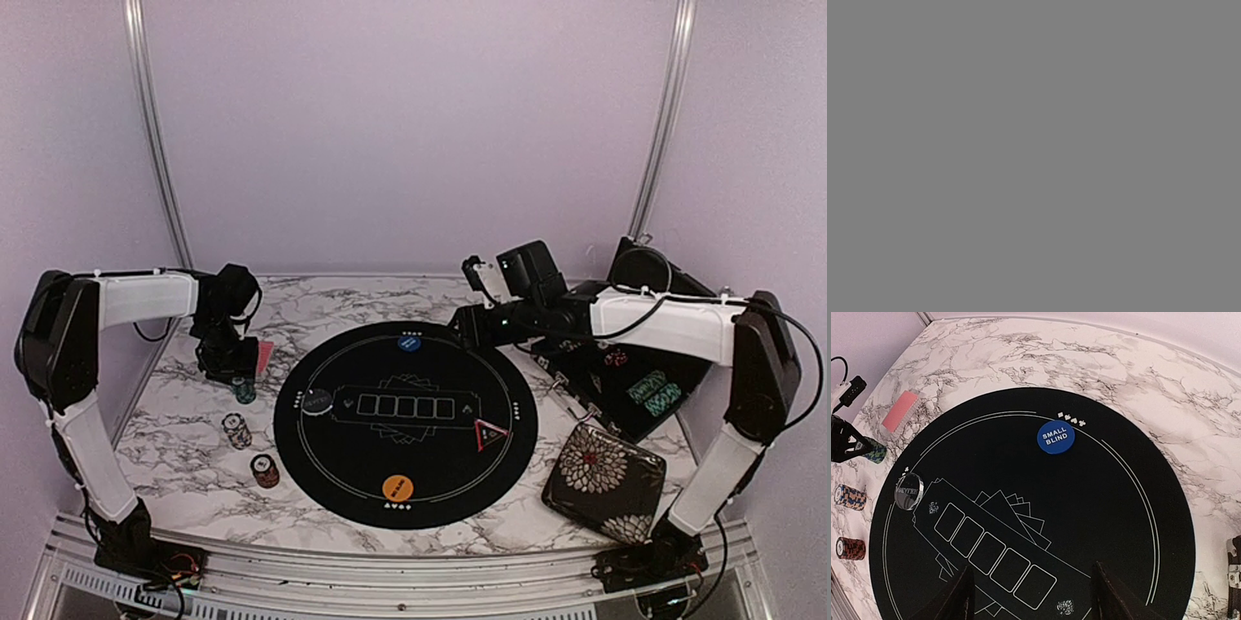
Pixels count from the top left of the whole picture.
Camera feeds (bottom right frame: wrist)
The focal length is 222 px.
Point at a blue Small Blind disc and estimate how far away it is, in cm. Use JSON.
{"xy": [1054, 437], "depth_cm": 28.0}
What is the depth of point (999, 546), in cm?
25.1
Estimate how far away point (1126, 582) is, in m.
0.199
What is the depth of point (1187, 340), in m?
0.283
